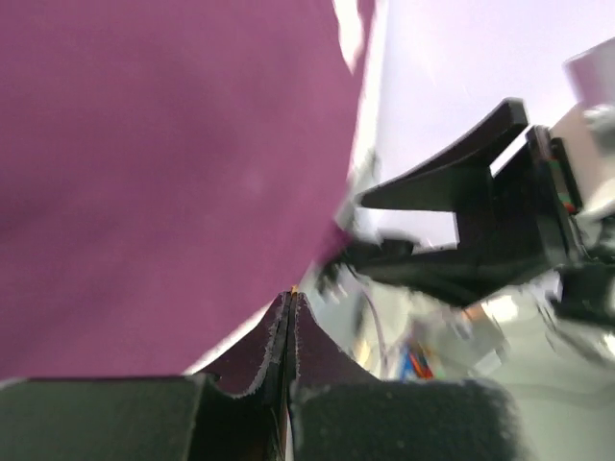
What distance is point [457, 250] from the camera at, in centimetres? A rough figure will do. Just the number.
23

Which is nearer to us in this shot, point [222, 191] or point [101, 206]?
point [101, 206]

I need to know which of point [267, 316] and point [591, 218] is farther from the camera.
point [591, 218]

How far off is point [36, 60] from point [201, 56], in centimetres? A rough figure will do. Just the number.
10

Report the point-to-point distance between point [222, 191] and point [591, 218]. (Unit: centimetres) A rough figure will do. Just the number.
24

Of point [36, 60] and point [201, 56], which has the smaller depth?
point [36, 60]

